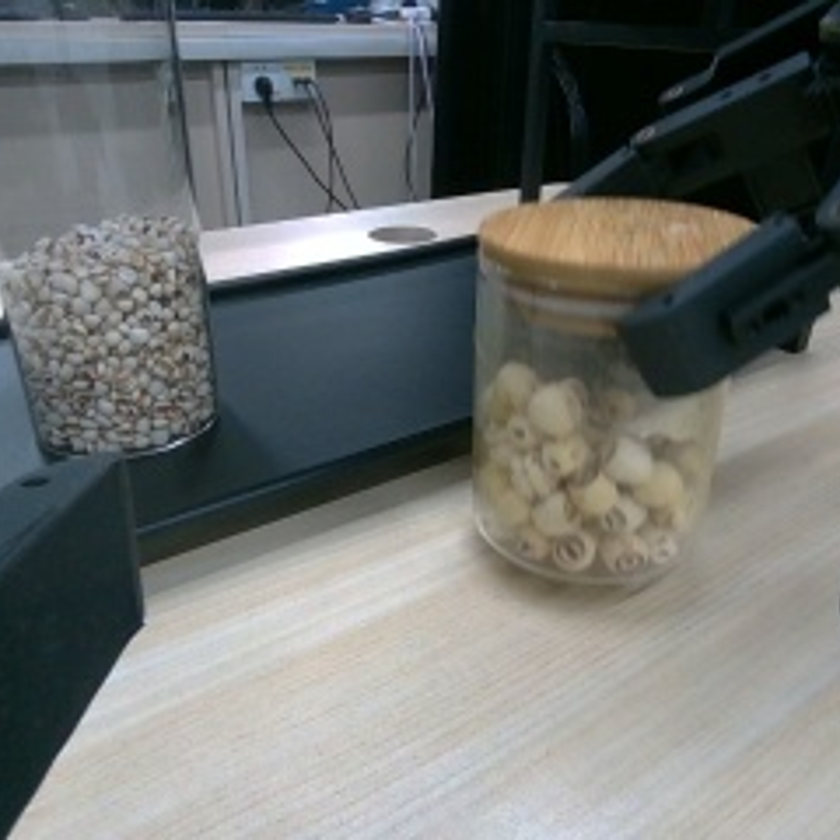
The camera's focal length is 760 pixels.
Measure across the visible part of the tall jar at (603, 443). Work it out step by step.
Actual span: about 10.9 cm
Edge pixels: (596, 583), (617, 202)
Apparent span = sqrt((617 - 596)^2 + (583 - 202)^2) = 382 px
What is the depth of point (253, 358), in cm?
35.3
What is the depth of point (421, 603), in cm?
21.9
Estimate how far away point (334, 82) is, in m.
1.828
